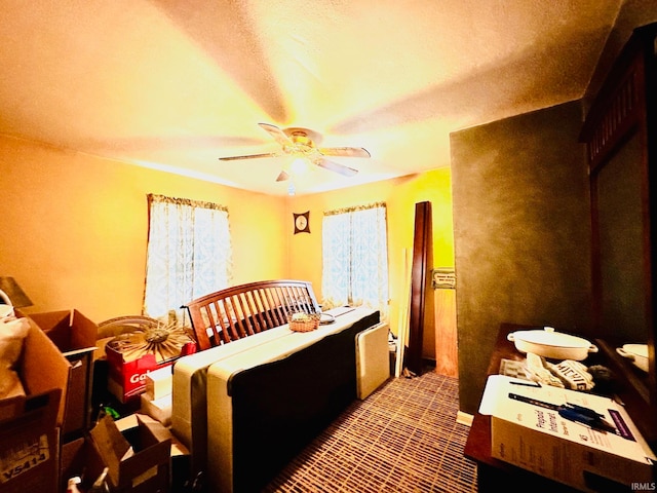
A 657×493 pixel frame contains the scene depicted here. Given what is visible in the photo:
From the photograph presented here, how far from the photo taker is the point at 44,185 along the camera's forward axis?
2352 mm

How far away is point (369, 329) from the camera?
2.56 meters

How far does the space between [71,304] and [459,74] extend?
12.5 feet

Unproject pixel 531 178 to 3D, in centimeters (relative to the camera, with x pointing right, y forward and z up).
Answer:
(148, 182, 50)

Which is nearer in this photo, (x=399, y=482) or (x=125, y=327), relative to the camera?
(x=399, y=482)

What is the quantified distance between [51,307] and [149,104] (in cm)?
218

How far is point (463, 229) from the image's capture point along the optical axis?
208cm

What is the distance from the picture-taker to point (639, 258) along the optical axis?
869 millimetres

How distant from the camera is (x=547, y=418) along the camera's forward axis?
0.68 metres

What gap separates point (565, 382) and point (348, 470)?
4.66ft

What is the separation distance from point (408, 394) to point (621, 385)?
198 cm

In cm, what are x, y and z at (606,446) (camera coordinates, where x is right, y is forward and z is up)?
(64, 57, -46)

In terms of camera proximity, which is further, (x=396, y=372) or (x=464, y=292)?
(x=396, y=372)

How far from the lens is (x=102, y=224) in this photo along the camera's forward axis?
269 centimetres

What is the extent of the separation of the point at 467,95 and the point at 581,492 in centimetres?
195

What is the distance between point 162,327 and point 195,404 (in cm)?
173

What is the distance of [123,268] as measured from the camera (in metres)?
2.83

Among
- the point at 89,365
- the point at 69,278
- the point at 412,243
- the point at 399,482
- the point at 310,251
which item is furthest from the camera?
the point at 310,251

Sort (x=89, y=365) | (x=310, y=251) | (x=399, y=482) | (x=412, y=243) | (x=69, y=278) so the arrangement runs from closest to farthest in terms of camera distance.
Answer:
1. (x=399, y=482)
2. (x=89, y=365)
3. (x=69, y=278)
4. (x=412, y=243)
5. (x=310, y=251)

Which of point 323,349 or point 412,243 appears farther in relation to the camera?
point 412,243

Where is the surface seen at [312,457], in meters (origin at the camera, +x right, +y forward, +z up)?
(-0.11, 1.75, -1.48)

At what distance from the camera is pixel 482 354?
6.55 feet

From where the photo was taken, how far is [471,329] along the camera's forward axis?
2043 mm
